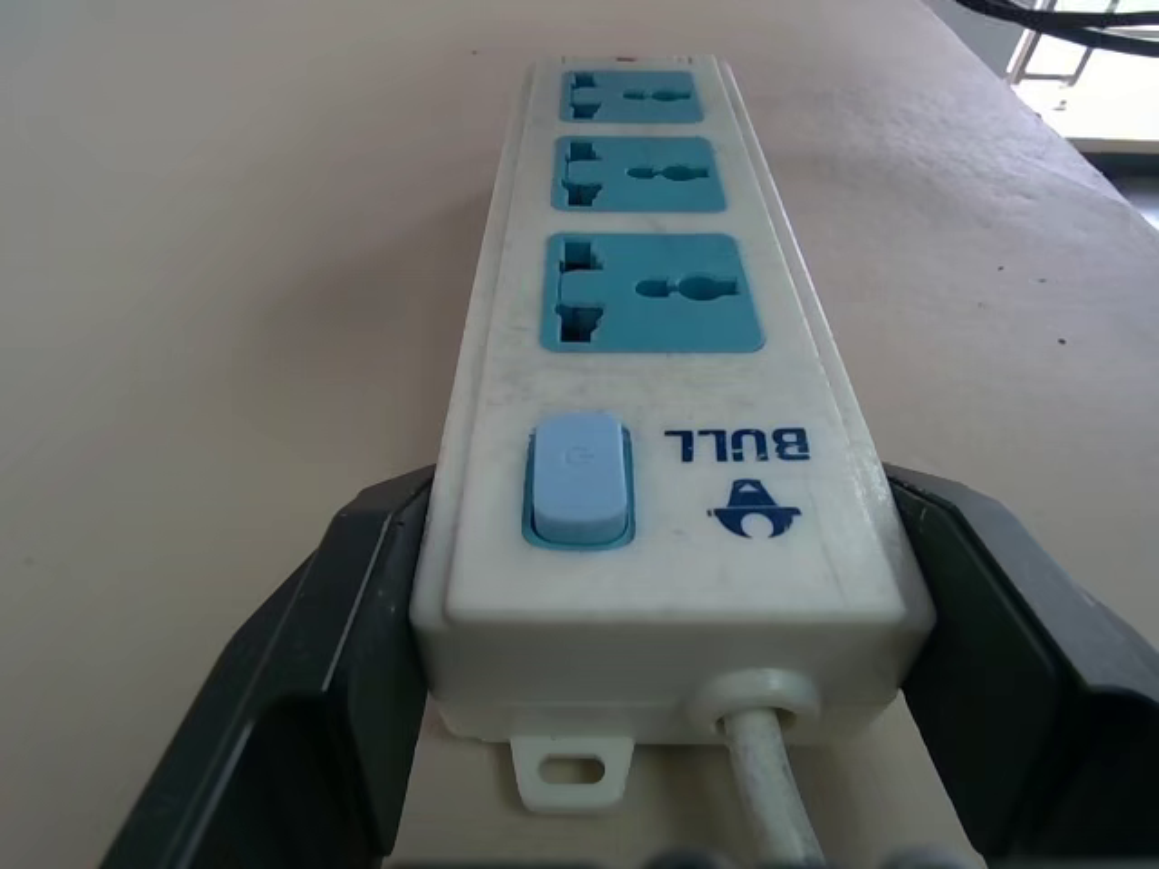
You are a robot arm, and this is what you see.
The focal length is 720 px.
- If a gripper can open just wide enough to grasp the pale blue switch, can it open wide enough to grasp the power strip?
- No.
- If the ratio of the length of the pale blue switch to the length of the power strip were reported as greater than 1, would that be an error?
- Yes.
